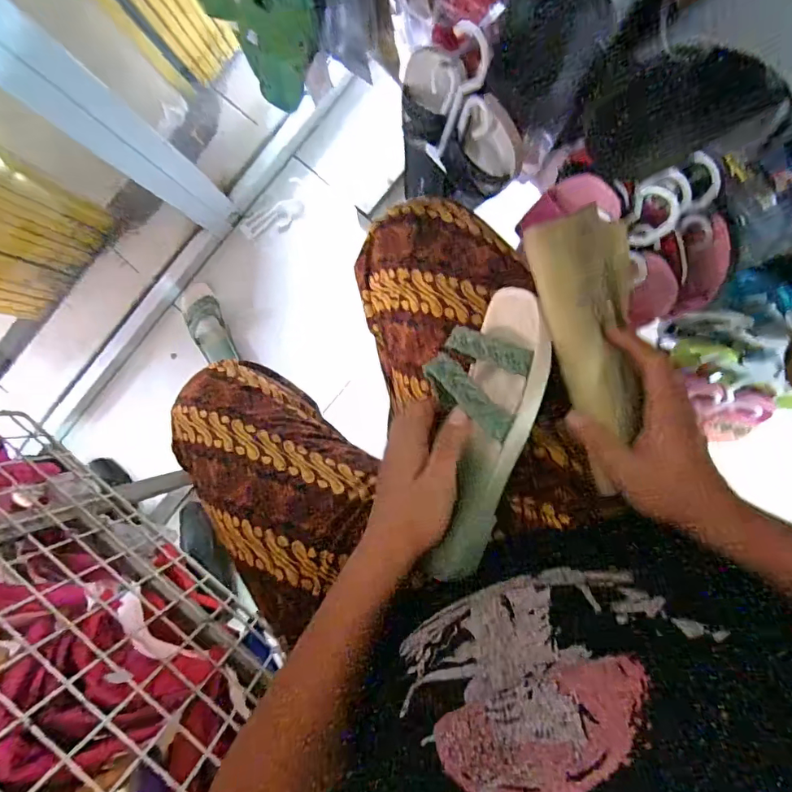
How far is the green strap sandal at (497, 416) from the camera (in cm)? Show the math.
Edges: (528, 290), (425, 568)
Actual size ≈ 21.7 cm
Size in the image = √((528 − 425)² + (568 − 290)²) = 296 px
Focal length ≈ 480 px
Distance from the camera = focal length × actual size / size in the image = 480 × 21.7 / 296 = 35.2 cm
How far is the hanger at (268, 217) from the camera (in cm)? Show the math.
Edges: (244, 235), (304, 205)
Actual size ≈ 14.5 cm
Size in the image = √((304 − 244)² + (235 − 205)²) = 67 px
Distance from the camera = focal length × actual size / size in the image = 480 × 14.5 / 67 = 103.9 cm
